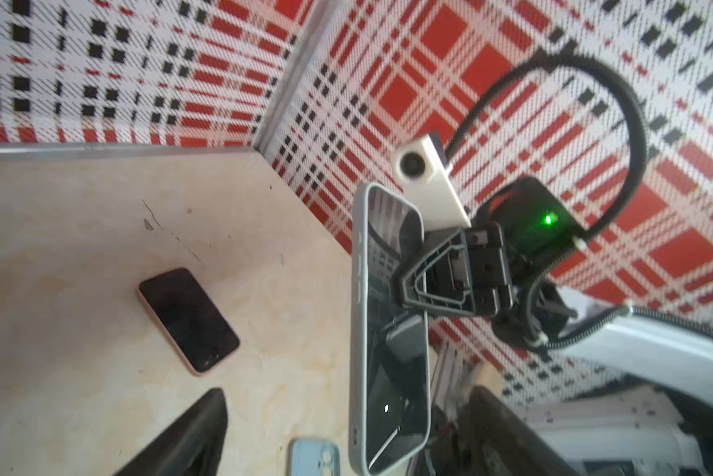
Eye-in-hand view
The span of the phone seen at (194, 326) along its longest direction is 14.5 cm.
